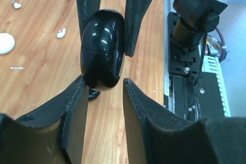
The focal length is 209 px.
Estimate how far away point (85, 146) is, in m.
0.336
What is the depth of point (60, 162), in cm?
7.0
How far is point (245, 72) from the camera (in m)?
0.464
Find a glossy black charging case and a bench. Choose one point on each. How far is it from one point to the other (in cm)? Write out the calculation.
Glossy black charging case: pixel (102, 49), depth ~ 10.5 cm
Bench: pixel (38, 84), depth ~ 39.5 cm
Difference in the image plane ~ 13.9 cm
Depth difference = 39.5 - 10.5 = 29.0 cm
Distance = sqrt(difference in the image plane**2 + depth difference**2) = sqrt(13.9**2 + 29.0**2) = 32.2 cm
